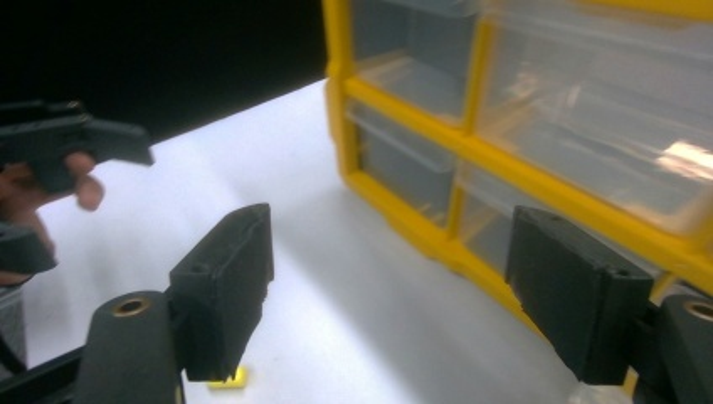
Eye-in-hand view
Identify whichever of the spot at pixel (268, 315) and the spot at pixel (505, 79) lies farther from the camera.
the spot at pixel (268, 315)
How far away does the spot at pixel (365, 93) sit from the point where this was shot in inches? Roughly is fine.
11 inches
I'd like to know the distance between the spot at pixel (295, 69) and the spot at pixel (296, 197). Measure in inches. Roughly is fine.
10 inches
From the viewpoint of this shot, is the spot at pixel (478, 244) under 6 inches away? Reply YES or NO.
NO
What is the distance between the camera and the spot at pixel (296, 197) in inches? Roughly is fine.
15 inches
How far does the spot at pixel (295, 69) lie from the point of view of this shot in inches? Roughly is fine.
21 inches
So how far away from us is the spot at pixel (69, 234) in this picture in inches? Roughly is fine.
14 inches
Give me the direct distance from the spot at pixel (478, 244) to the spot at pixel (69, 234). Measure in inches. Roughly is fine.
15 inches
